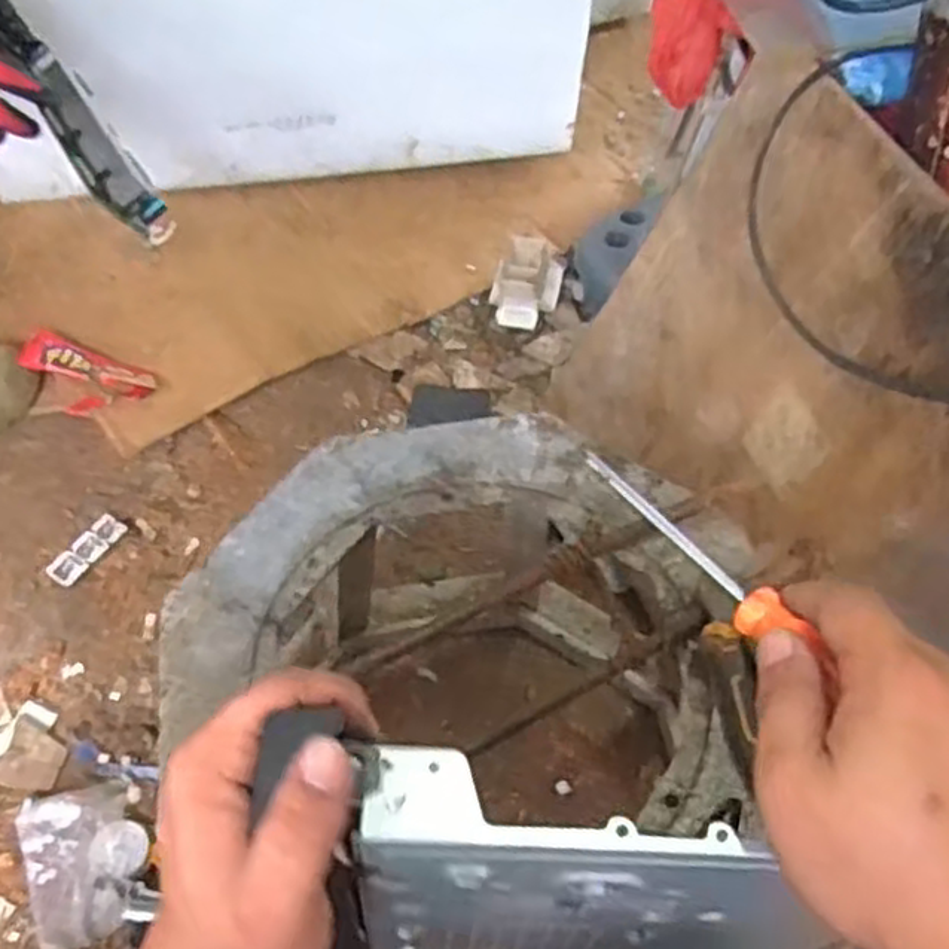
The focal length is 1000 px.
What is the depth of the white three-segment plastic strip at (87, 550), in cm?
106.3
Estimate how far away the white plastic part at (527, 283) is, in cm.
131.8
